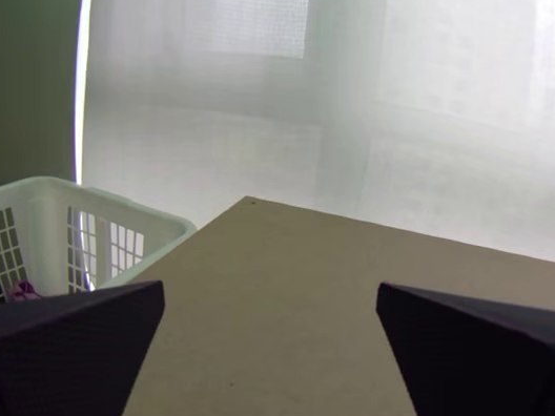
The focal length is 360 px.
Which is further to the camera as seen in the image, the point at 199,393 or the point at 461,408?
the point at 199,393

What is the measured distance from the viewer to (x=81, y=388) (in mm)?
60

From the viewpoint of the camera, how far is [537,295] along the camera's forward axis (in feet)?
1.229

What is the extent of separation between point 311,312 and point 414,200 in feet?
1.153

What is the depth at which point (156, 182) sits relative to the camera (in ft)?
2.343

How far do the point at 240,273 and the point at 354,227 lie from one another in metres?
0.221

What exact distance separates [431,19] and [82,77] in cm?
71.4

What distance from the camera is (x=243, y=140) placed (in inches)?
25.15

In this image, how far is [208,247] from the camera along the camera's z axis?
0.429 m

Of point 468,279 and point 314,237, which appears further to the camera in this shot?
point 314,237

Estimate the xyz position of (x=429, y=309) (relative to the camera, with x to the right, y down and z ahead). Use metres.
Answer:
(0.037, 0.025, 0.080)

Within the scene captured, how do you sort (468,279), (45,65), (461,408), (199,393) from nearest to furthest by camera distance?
(461,408), (199,393), (468,279), (45,65)

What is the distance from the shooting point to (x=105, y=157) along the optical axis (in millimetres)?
733

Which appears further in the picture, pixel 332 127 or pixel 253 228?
pixel 332 127

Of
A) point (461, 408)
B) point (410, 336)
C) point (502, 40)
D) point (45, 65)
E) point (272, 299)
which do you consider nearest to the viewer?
point (461, 408)

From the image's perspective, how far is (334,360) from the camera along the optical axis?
0.271m

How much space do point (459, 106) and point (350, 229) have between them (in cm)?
27.7

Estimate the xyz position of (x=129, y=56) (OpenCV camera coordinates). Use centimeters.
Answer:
(-29.9, -30.8, 64.6)

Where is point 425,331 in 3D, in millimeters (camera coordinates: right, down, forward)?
(37, 31, 81)

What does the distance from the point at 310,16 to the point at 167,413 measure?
1.909ft

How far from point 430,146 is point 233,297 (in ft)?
1.364

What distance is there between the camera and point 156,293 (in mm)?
98

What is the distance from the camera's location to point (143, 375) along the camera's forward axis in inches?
9.03
